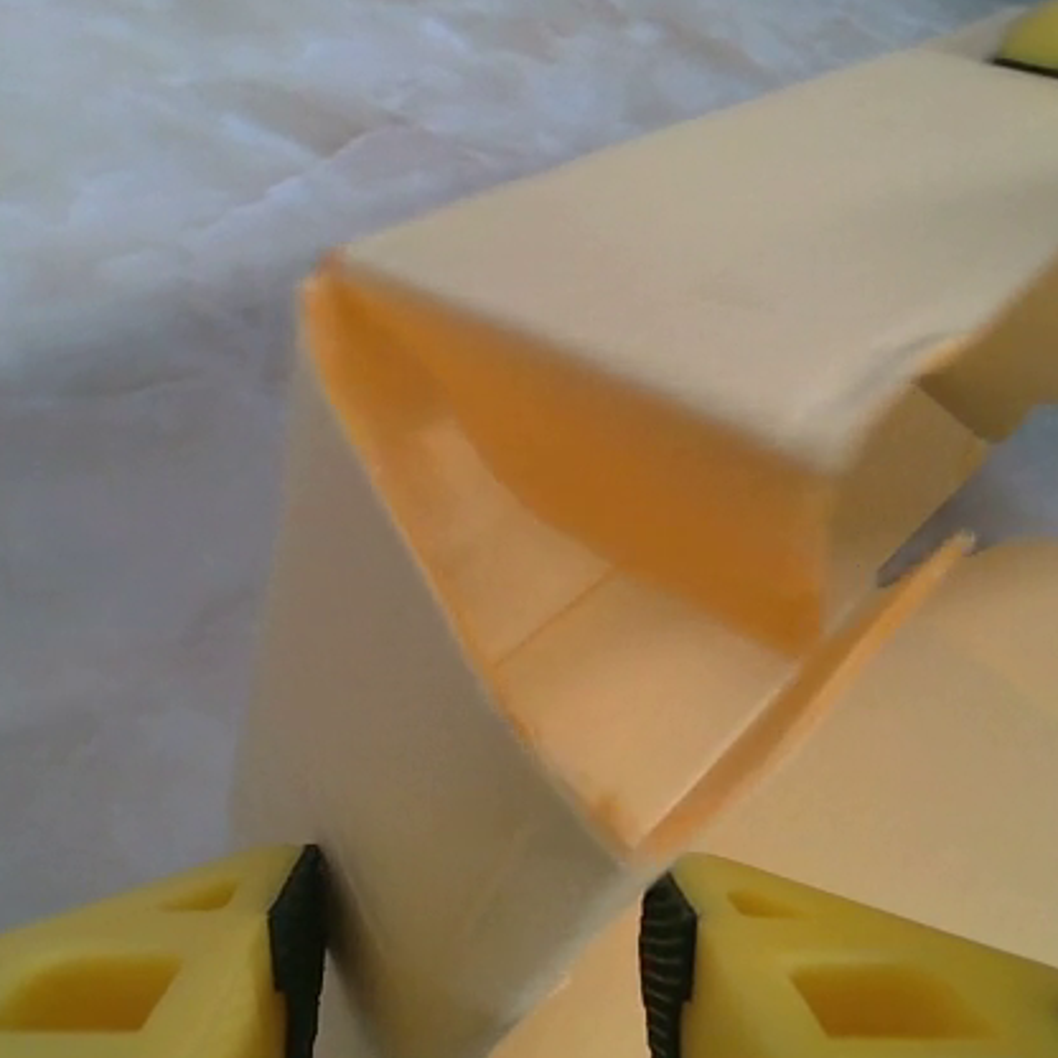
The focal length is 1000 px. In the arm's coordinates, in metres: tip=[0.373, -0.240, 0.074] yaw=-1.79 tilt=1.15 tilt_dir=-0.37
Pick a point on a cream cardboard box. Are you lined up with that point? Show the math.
Cream cardboard box: pixel (632, 410)
Spot straight below the gripper: (485, 900)
Offset right in the image ≈ -0.011 m, ignoring height (the point only appears right of the landing spot because of the viewpoint)
Offset up in the image ≈ 0.008 m
Image right, in the arm's axes = (cos(yaw), sin(yaw)) = (cos(-1.79), sin(-1.79)) = (-0.217, -0.976)
Image up, in the arm's axes = (-sin(yaw), cos(yaw)) = (0.976, -0.217)
Move = offset right × image right + offset up × image up = -0.011 × (-0.217, -0.976) + 0.008 × (0.976, -0.217) = (0.010, 0.009) m
Goal = tip + move = (0.373, -0.240) + (0.010, 0.009) = (0.383, -0.231) m
Length of the move = √(0.010² + 0.009²) = 0.013 m
Lined up (within 0.02 m)? 0.013 < 0.02, so yes
